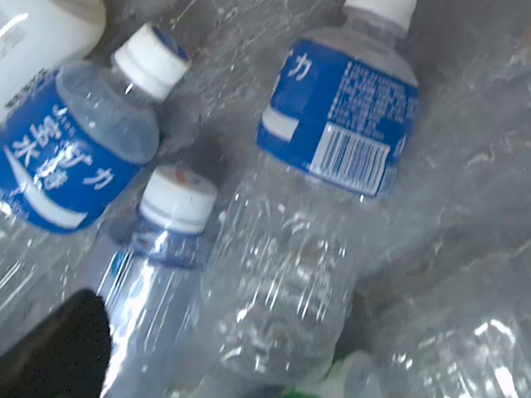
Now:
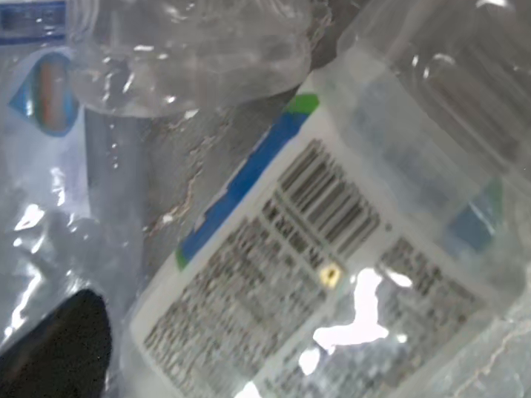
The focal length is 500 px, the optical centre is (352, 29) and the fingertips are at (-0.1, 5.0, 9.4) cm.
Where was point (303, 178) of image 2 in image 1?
out of view
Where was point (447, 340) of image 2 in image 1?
out of view
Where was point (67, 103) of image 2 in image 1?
[159, 297]
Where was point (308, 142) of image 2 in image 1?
out of view
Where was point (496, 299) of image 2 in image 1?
out of view
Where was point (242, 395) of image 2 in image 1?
out of view
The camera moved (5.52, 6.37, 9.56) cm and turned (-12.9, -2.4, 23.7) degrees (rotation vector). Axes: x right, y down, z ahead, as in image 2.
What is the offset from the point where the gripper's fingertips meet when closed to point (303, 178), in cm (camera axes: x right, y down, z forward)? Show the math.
Same point in image 1: out of view, so can't triangulate
Depth by eye ≈ 10.1 cm
Right of the camera ≈ -1.0 cm
Down from the camera ≈ 2.8 cm
From the fingertips = (right, down, depth) - fingertips = (-1.0, 2.8, 10.1) - (-0.1, 5.0, 9.4) = (-0.9, -2.2, 0.7) cm
Between the fingers? no
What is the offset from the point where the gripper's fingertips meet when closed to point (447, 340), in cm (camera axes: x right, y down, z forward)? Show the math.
Same point in image 1: out of view, so can't triangulate
Depth by eye ≈ 9.9 cm
Right of the camera ≈ 1.9 cm
Down from the camera ≈ 5.8 cm
From the fingertips = (right, down, depth) - fingertips = (1.9, 5.8, 9.9) - (-0.1, 5.0, 9.4) = (2.0, 0.8, 0.5) cm
Between the fingers? yes
